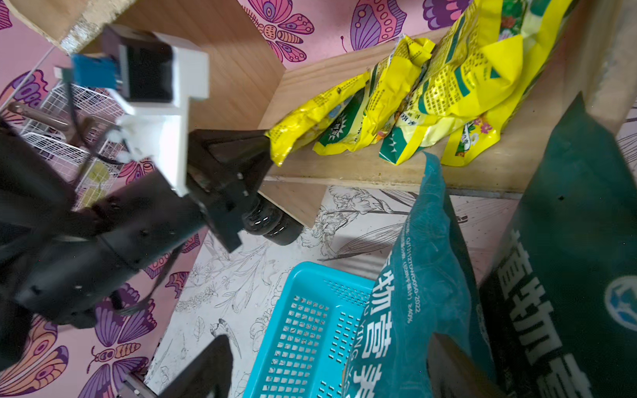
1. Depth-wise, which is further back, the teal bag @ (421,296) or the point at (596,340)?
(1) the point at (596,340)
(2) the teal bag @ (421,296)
2
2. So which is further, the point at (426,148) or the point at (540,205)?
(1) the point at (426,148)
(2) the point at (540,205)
1
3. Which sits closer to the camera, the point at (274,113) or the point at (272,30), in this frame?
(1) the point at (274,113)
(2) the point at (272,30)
1
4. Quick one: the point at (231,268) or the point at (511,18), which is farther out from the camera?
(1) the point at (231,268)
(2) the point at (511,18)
1
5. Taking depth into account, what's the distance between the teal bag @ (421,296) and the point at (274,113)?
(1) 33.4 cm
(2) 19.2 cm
1
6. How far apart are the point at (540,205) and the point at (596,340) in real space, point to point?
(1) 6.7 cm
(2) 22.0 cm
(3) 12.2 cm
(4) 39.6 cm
1
